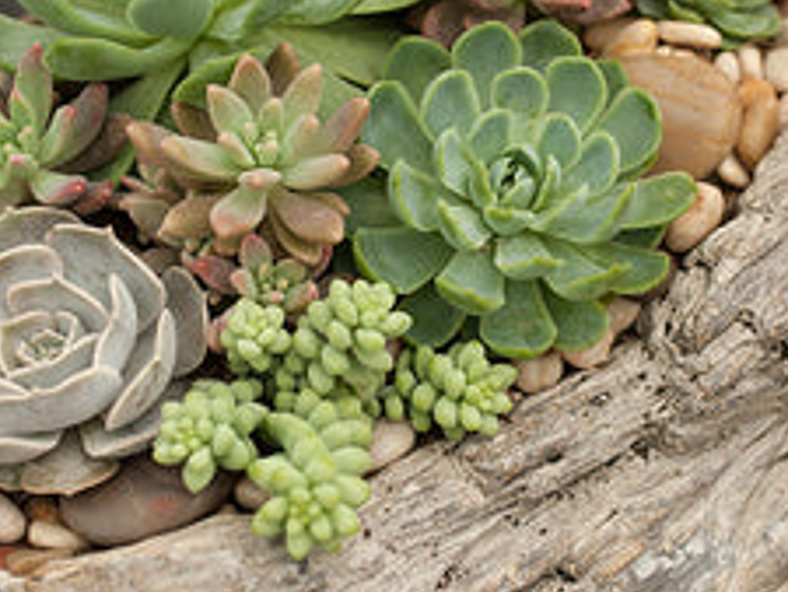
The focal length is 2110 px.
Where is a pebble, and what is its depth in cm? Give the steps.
Location: (141, 502)
Edges: (36, 523), (236, 481)
Size in the image = √((236 - 36)² + (523 - 481)²) = 204 px
Physical size ≈ 5.3 cm
Depth = focal length · physical size / size in the image = 2110 · 5.3 / 204 = 54.8 cm
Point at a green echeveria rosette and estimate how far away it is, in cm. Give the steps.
Location: (513, 190)
Edges: (471, 33), (562, 348)
Size in the image = √((562 - 471)² + (348 - 33)²) = 328 px
Physical size ≈ 8.8 cm
Depth = focal length · physical size / size in the image = 2110 · 8.8 / 328 = 56.6 cm
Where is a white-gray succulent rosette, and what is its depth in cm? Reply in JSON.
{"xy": [50, 352], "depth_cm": 54.2}
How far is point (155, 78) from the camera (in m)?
0.606
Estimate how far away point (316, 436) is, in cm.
54.3
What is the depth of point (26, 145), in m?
0.582
